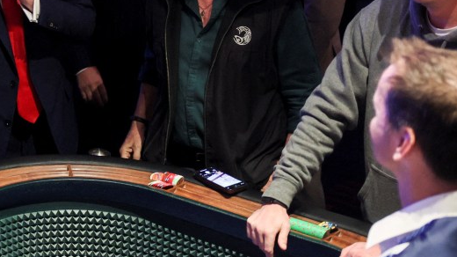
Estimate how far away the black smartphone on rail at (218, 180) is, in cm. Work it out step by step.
Edges: (198, 170), (241, 191)
Physical span: about 12.9 cm
Span in pixels = sqrt((241 - 198)^2 + (191 - 170)^2) = 48 px
Focal length: about 950 px
Depth = focal length * physical span / span in pixels = 950 * 12.9 / 48 = 255.3 cm
